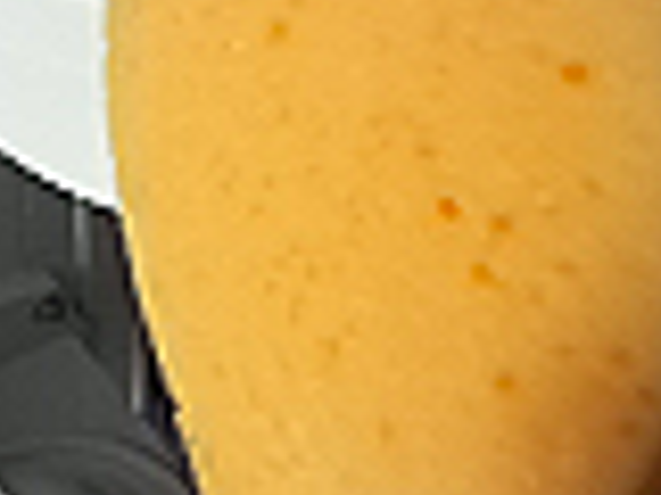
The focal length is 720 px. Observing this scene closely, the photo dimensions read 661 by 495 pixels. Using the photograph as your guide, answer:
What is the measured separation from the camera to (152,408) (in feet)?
4.479

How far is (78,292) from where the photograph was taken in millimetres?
1122

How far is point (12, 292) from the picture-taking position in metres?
1.003

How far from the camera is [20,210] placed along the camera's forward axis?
0.969 m

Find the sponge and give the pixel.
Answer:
[475,218]

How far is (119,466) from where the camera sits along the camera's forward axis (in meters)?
0.923

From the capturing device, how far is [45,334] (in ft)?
3.505

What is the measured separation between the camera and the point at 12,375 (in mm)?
1035
